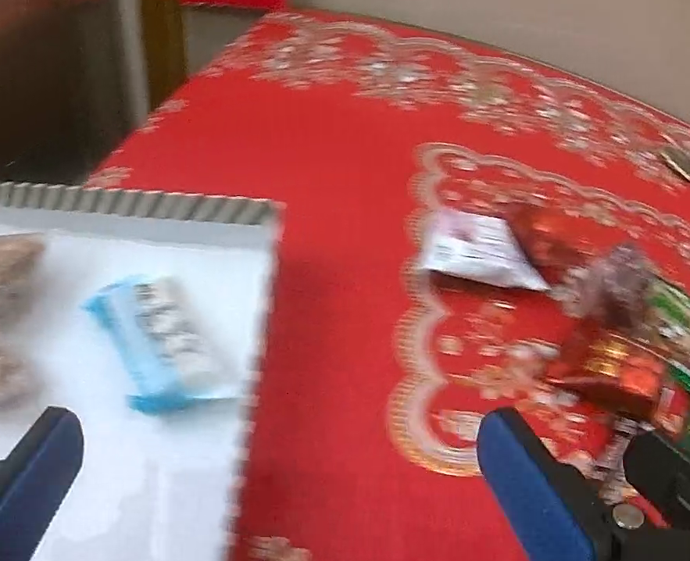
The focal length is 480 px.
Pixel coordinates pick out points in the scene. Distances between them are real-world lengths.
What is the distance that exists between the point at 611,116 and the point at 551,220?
36.3cm

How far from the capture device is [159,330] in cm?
20.3

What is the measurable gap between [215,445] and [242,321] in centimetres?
6.8

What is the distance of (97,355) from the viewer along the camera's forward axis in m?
0.210

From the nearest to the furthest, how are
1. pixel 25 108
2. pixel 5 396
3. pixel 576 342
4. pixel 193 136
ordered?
pixel 5 396 → pixel 576 342 → pixel 193 136 → pixel 25 108

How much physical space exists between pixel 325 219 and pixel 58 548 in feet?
0.789

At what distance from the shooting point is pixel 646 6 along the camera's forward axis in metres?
0.498

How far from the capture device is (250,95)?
0.399 meters

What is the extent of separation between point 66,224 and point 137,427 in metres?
0.138

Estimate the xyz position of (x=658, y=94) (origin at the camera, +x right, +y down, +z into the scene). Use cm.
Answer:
(49.4, -27.7, 58.3)

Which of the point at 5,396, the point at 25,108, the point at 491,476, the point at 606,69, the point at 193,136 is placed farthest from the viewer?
the point at 606,69

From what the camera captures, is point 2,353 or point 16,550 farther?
point 2,353

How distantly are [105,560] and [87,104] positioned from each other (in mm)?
598

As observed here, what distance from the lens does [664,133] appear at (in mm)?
533

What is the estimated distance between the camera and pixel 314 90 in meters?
0.423

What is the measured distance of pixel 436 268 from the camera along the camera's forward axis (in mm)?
262

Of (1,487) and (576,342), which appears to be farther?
(576,342)

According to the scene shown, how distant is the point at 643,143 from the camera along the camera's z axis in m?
0.491

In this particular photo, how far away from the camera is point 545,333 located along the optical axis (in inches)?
10.65

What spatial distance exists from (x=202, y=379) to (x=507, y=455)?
139 mm

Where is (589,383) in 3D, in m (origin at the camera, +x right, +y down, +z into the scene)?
(0.133, 0.055, 0.231)

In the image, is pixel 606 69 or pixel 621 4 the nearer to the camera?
pixel 621 4

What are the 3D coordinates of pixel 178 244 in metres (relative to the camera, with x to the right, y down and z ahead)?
(-0.095, -0.021, 0.263)
